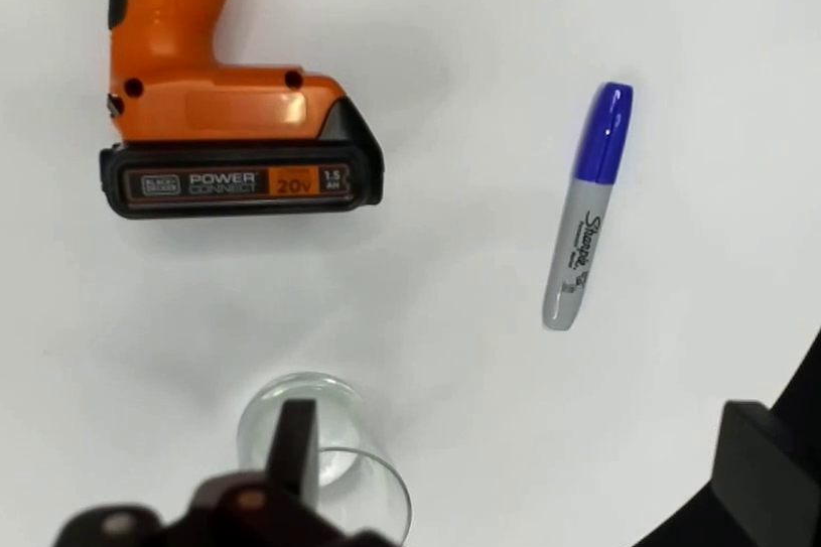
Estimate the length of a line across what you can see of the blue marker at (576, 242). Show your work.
Real size: about 13.4 cm
Edge pixels: (554, 329), (618, 83)
Size in pixels = sqrt((618 - 554)^2 + (329 - 83)^2) = 254 px
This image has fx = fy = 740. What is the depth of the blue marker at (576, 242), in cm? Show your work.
Depth = focal length * real size / size in pixels = 740 * 13.4 / 254 = 39.0 cm
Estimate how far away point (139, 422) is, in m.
0.402
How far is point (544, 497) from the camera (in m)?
0.482
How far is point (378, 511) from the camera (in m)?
0.387
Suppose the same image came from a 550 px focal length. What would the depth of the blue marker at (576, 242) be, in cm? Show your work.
Depth = focal length * real size / size in pixels = 550 * 13.4 / 254 = 29.0 cm
